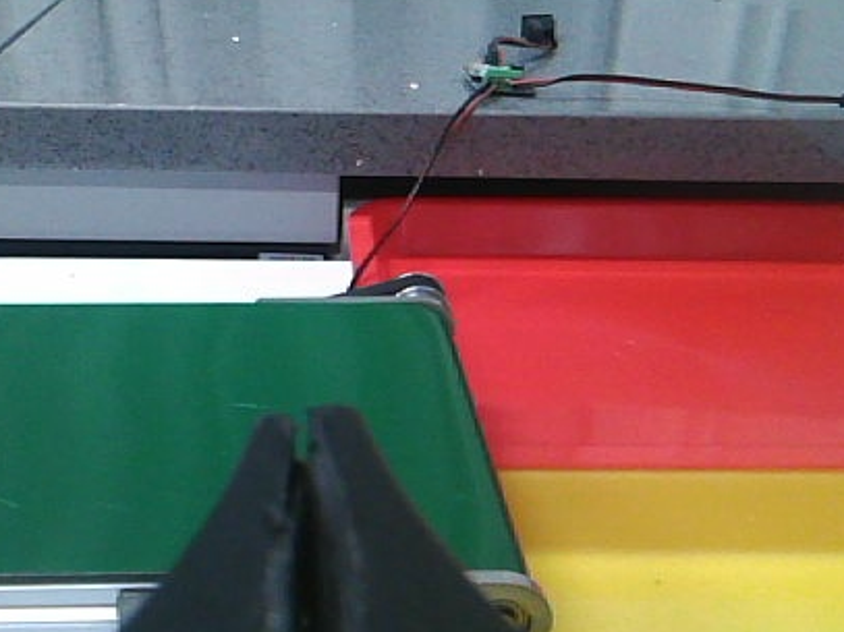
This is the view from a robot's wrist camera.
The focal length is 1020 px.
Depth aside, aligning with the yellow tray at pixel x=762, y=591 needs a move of 156 millimeters right and 179 millimeters down.
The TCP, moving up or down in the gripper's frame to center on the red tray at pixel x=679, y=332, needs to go 170 millimeters down.
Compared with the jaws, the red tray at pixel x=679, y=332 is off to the right.
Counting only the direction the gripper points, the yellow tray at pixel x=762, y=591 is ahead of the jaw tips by 194 millimeters.
